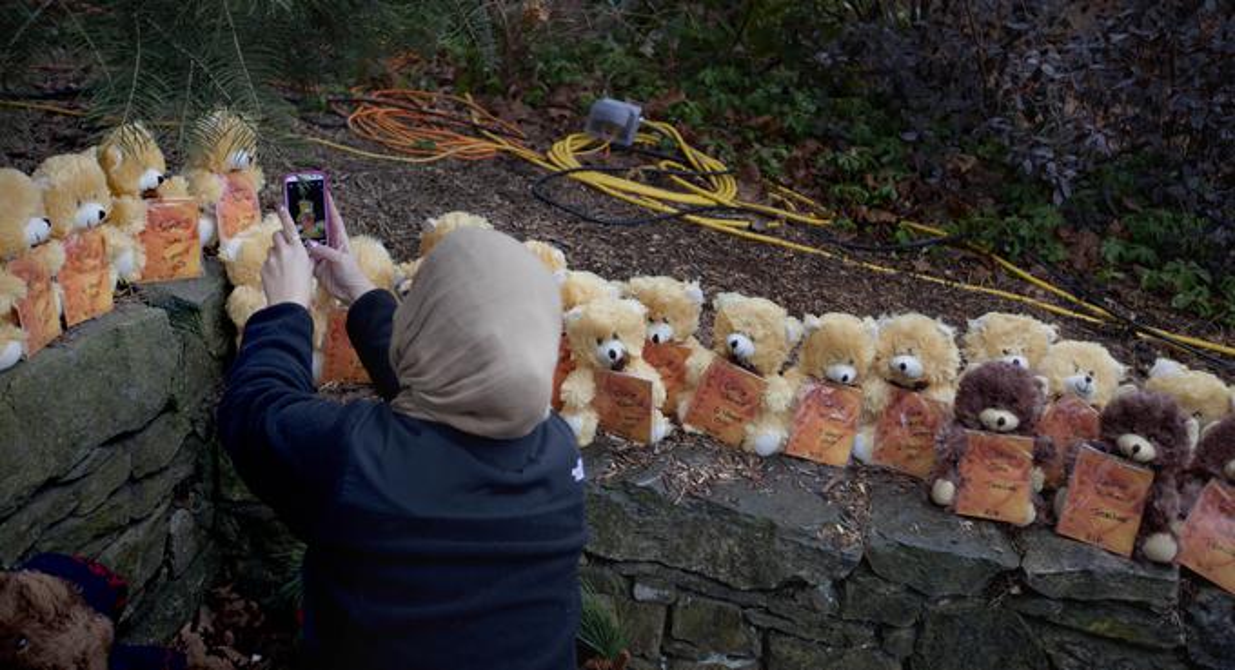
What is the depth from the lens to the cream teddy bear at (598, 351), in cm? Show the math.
Opposite edges: (592, 299), (592, 442)
Actual size parallel to the image plane ≈ 37.1 cm
Size in the image = 442 - 299 = 143 px
Focal length ≈ 1160 px
Depth = focal length * actual size / size in the image = 1160 * 37.1 / 143 = 301.0 cm
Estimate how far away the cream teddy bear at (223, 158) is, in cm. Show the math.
Opposite edges: (210, 111), (229, 237)
Actual size parallel to the image plane ≈ 35.1 cm
Size in the image = sqrt((229 - 210)^2 + (237 - 111)^2) = 127 px
Depth = focal length * actual size / size in the image = 1160 * 35.1 / 127 = 320.6 cm
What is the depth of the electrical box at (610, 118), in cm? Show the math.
Opposite edges: (588, 112), (639, 128)
Actual size parallel to the image plane ≈ 22.8 cm
Size in the image = sqrt((639 - 588)^2 + (128 - 112)^2) = 53 px
Depth = focal length * actual size / size in the image = 1160 * 22.8 / 53 = 499.0 cm
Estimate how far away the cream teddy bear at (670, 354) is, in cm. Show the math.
Opposite edges: (629, 278), (675, 416)
Actual size parallel to the image plane ≈ 38.9 cm
Size in the image = sqrt((675 - 629)^2 + (416 - 278)^2) = 145 px
Depth = focal length * actual size / size in the image = 1160 * 38.9 / 145 = 311.2 cm
